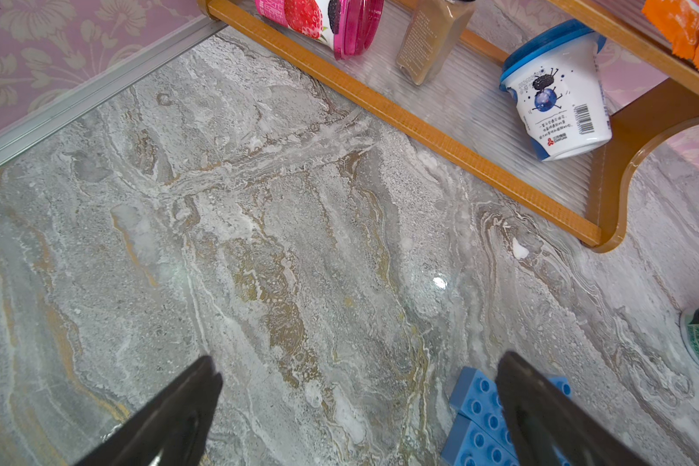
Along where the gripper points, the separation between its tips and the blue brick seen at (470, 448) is 5.0 centimeters.
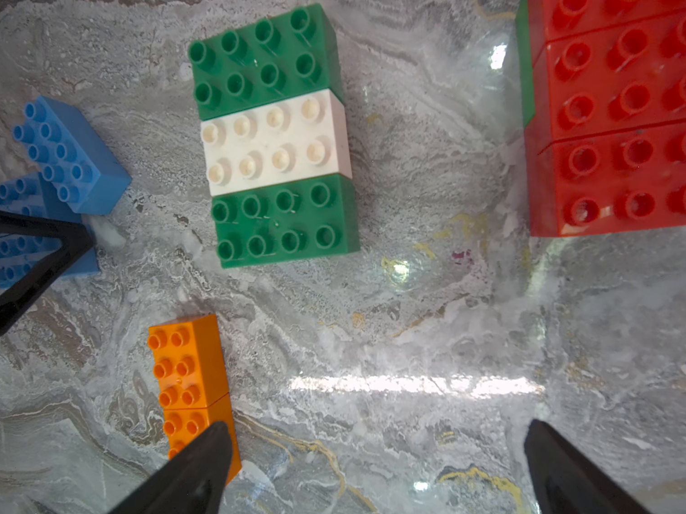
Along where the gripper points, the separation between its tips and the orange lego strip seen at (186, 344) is 7.5 centimeters.
